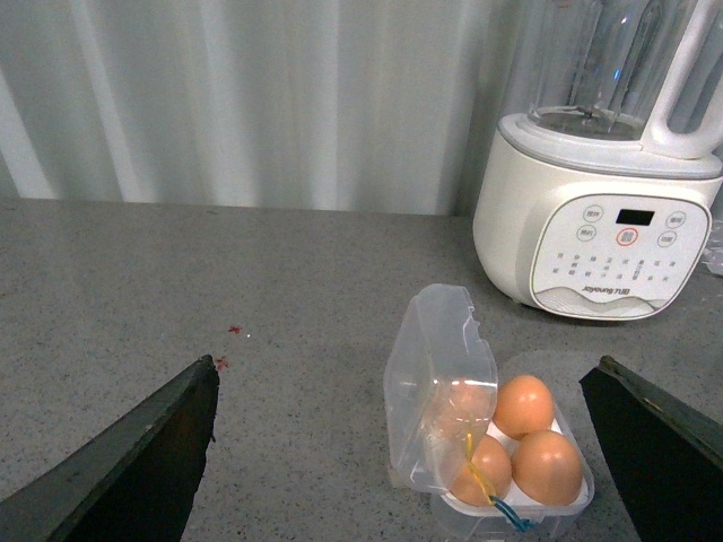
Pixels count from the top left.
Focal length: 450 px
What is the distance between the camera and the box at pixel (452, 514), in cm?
26 cm
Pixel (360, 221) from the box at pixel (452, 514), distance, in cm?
47 cm
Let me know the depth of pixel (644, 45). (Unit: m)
0.41 m
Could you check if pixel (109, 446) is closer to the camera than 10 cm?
yes
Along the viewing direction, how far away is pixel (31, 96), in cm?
60 cm
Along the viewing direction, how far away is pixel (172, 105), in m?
0.60 m
